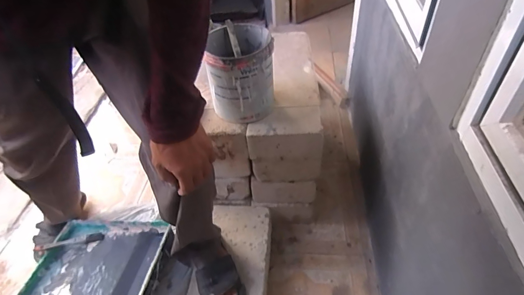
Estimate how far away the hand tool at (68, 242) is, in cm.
90.8
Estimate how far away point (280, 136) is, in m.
0.838
